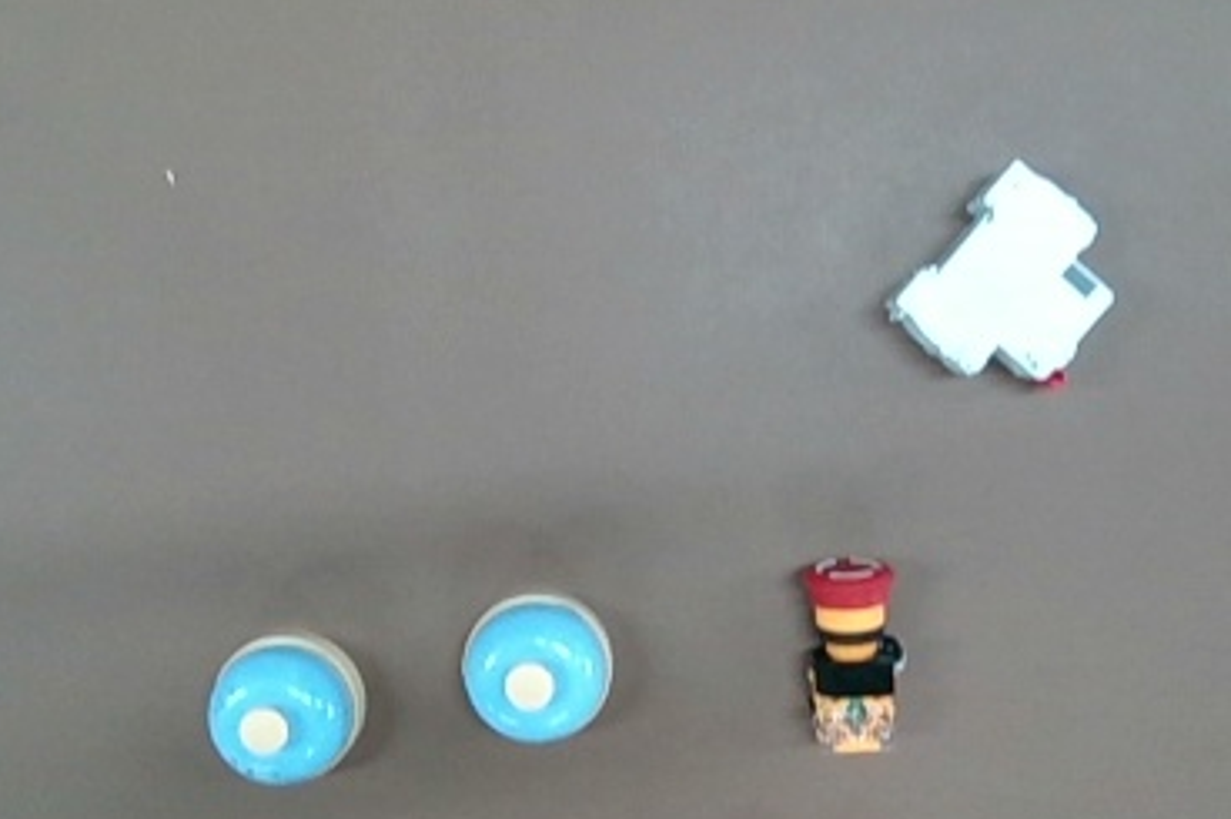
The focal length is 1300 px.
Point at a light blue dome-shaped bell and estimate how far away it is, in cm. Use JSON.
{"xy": [286, 710], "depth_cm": 52.1}
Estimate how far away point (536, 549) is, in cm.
55.7
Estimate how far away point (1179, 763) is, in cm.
56.4
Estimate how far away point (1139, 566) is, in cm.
55.5
